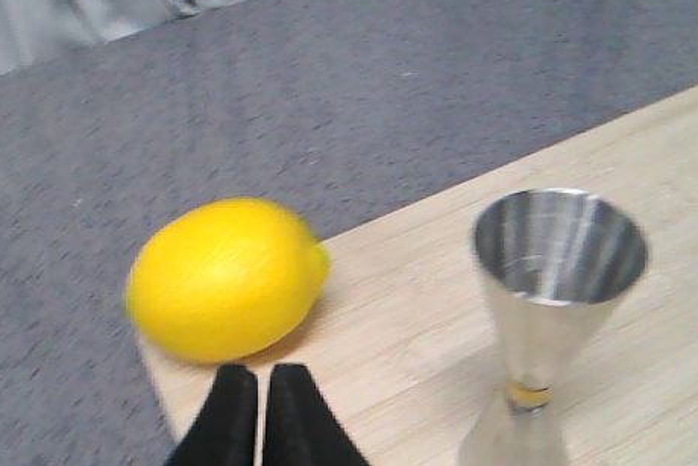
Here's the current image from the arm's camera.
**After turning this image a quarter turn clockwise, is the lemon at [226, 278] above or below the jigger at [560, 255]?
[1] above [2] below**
[1] above

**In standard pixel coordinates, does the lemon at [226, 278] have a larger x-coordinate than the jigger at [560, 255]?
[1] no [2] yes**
[1] no

